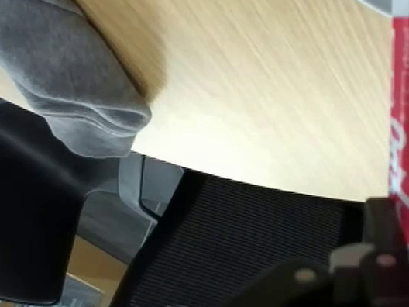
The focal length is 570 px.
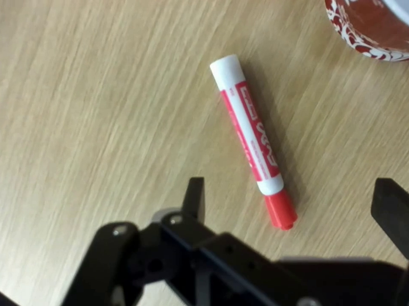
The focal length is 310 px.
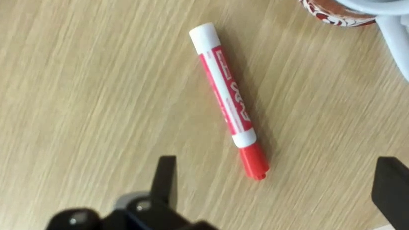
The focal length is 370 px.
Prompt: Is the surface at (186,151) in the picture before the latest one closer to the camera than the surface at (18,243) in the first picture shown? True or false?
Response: True.

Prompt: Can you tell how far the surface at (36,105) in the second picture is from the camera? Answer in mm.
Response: 254

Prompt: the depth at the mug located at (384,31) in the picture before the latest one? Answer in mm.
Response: 128

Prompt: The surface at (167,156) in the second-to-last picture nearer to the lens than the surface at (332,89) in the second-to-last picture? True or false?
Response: False.

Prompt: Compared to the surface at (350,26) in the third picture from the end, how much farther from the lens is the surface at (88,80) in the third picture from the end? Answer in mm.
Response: 92

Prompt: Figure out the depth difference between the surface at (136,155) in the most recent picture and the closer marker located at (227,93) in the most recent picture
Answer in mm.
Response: 43

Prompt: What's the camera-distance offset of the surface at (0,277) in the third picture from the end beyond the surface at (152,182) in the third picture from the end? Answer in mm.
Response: 245

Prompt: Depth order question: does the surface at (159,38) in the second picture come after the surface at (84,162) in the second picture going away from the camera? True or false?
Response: False.

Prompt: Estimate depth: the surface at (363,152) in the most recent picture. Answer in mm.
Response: 268

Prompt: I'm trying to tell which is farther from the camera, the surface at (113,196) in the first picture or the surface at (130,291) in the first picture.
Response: surface at (113,196) in the first picture

